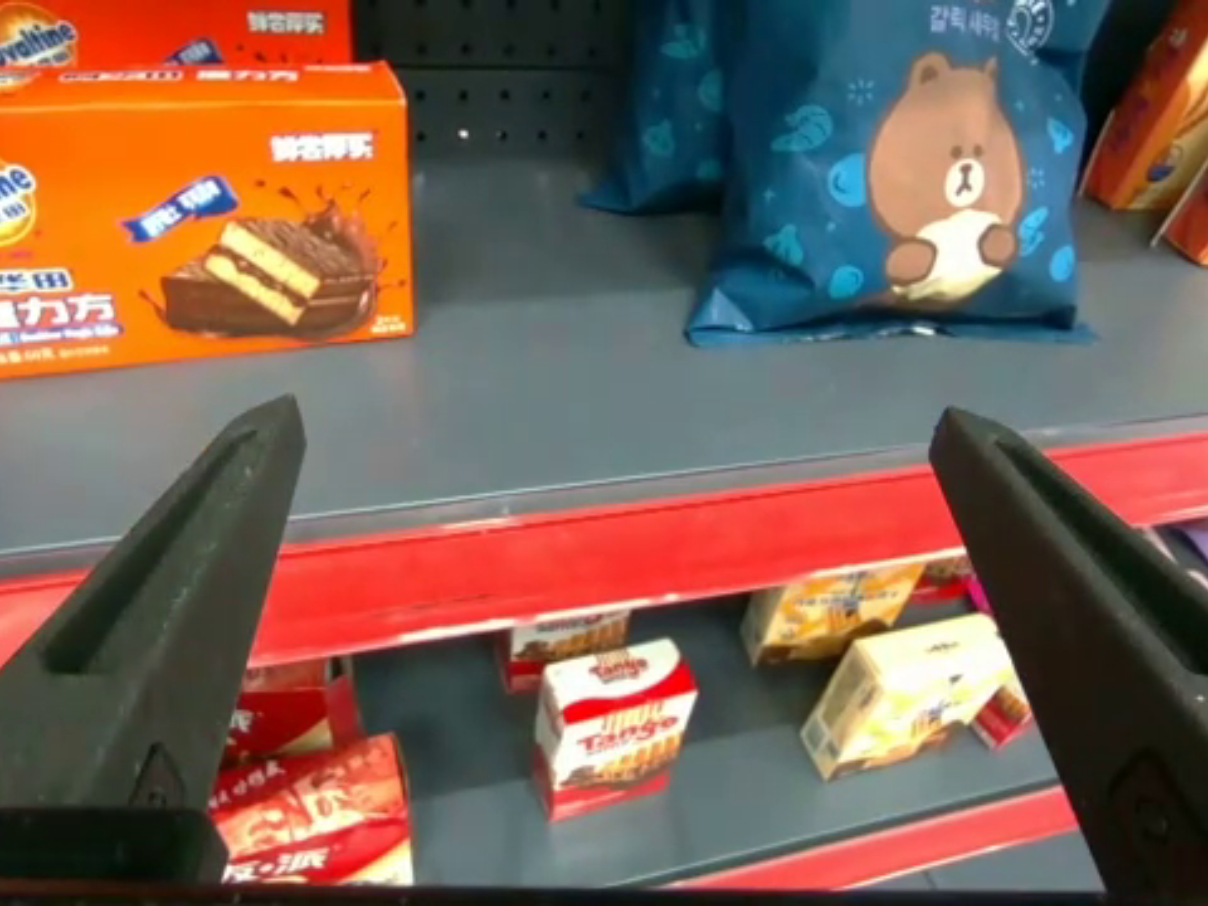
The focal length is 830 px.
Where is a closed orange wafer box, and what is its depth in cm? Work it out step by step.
Location: (114, 215)
Opposite edges: (111, 70), (112, 364)
Apparent size = sqrt((112 - 111)^2 + (364 - 70)^2) = 294 px
Real size: about 11.1 cm
Distance from the camera = focal length * real size / apparent size = 830 * 11.1 / 294 = 31.3 cm
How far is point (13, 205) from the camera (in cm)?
28.0
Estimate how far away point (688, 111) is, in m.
0.442
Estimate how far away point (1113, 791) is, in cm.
8.4
